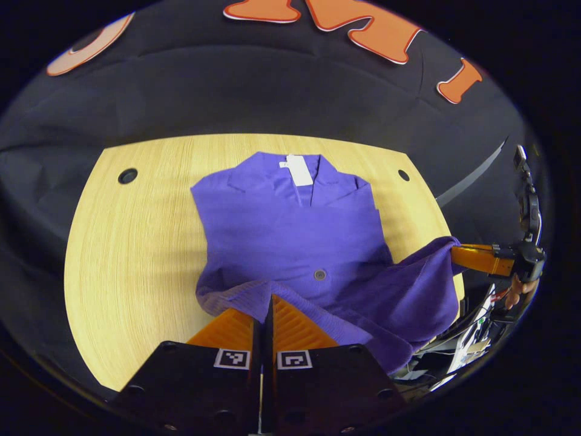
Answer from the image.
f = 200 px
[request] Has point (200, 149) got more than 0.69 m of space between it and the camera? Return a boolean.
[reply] False
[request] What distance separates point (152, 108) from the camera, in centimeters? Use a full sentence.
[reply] Point (152, 108) sits 29.0 cm from the camera.
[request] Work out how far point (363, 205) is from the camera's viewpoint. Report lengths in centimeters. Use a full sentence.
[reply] From the viewpoint of this photo, point (363, 205) is 46.0 cm away.
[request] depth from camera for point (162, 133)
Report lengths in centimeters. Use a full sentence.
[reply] In this image, the depth of point (162, 133) is roughly 38.9 cm.
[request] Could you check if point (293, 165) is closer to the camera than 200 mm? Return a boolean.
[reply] False
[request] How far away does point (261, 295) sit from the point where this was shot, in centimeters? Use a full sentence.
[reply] In camera coordinates, point (261, 295) has a depth of 14.4 cm.
